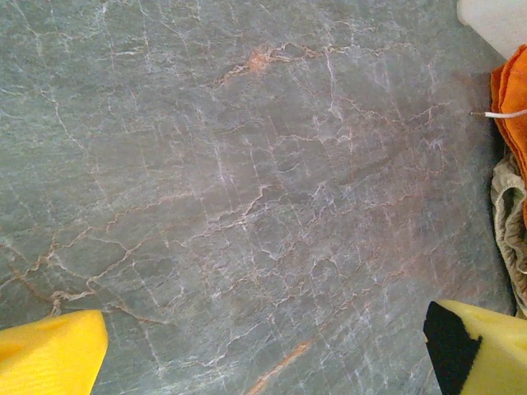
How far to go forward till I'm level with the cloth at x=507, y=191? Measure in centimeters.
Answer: 25.7 cm in the pointing direction.
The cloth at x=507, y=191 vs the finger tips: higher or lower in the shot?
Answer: The cloth at x=507, y=191 is higher in the shot.
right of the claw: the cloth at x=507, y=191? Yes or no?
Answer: yes
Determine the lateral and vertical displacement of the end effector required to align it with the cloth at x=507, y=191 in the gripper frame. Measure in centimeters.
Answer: It's 26.8 cm to the right and 7.5 cm down in the gripper's frame.
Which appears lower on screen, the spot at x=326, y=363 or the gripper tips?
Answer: In the image, the spot at x=326, y=363 appears lower than the gripper tips.
